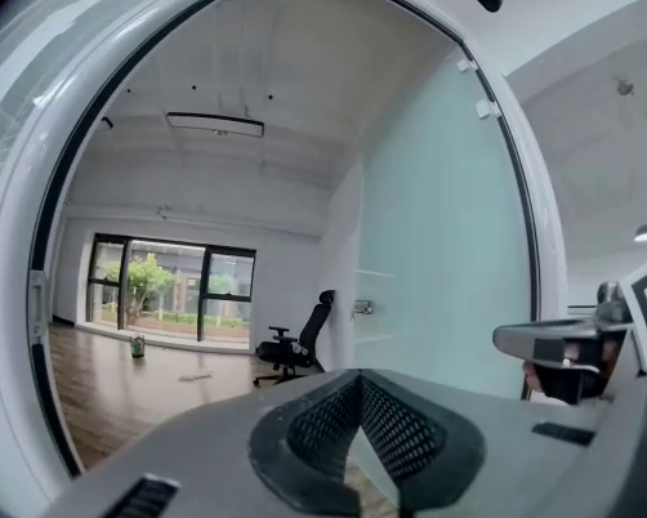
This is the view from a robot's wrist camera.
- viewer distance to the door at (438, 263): 0.63 metres.
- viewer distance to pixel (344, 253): 2.08 metres.
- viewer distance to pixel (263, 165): 3.44 metres.
